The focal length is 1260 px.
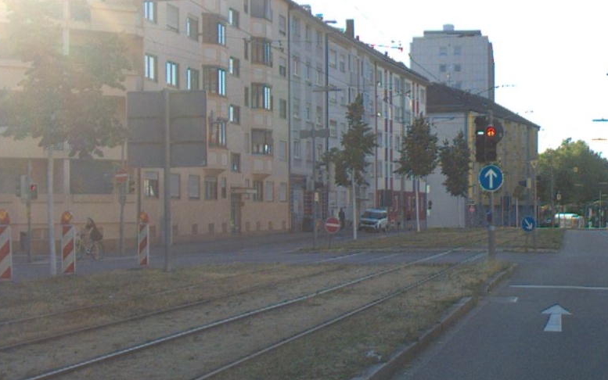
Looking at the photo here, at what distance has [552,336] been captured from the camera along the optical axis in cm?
1548

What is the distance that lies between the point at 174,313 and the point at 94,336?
3629mm

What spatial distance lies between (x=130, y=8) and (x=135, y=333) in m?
44.2

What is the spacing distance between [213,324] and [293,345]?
303cm

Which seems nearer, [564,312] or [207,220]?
[564,312]

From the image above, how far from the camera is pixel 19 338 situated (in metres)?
15.6

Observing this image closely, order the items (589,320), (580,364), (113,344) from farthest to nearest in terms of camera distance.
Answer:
(589,320) → (113,344) → (580,364)

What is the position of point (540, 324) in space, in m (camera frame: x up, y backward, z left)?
(-1.77, -17.25, -3.26)

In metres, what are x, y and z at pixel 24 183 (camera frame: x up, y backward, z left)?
(0.22, -49.89, 10.63)

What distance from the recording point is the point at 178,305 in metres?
21.2

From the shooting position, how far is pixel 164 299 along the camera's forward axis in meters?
22.8

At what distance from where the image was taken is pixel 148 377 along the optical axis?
1172 cm

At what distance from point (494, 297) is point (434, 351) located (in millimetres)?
9801

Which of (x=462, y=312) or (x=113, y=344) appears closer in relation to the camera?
(x=113, y=344)

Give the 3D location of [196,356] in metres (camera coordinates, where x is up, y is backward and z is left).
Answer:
(-1.64, -13.19, 1.09)

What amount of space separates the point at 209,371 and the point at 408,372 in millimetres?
1883

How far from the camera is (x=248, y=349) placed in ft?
45.4

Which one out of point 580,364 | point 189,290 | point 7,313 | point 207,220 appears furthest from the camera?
point 207,220

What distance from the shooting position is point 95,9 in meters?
58.2

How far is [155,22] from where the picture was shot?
64.6 metres

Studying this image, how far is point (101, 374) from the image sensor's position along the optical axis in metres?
11.9

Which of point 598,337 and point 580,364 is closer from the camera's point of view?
point 580,364

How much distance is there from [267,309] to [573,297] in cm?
650
